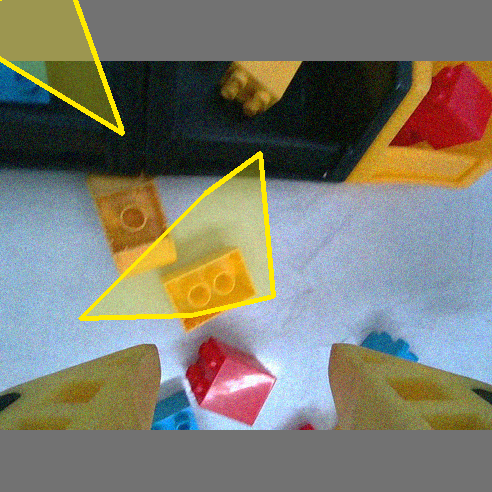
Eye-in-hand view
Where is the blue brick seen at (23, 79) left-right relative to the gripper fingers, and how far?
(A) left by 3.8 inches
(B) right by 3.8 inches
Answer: A
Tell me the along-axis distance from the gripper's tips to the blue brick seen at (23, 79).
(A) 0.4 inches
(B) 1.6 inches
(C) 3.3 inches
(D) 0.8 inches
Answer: C
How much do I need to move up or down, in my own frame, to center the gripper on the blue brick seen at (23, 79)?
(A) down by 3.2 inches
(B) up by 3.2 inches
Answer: B
